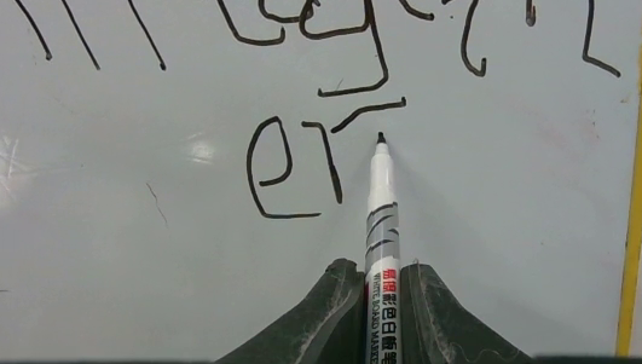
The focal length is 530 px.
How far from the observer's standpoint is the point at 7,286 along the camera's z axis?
248 mm

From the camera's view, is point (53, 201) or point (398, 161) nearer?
point (398, 161)

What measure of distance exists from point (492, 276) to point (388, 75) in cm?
9.2

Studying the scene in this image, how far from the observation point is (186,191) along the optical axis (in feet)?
0.701

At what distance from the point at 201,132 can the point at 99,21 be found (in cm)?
4.9

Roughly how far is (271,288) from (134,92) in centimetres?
9.4

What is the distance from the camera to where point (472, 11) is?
168 mm

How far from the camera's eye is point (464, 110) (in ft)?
0.595

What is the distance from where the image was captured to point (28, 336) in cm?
25.8

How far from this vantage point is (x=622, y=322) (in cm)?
20.8

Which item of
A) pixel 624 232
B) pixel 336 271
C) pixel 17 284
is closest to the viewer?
pixel 336 271

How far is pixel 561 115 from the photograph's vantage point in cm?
17.6

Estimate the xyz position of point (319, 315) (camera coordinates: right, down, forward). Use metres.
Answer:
(0.000, 0.025, 0.098)

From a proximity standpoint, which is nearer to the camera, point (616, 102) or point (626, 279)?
point (616, 102)

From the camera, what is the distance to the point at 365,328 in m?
0.118

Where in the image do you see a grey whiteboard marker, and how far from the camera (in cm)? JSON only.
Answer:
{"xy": [382, 223], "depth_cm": 15.0}

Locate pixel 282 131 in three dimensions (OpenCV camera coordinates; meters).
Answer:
(-0.013, -0.018, 0.196)

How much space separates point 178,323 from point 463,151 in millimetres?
148
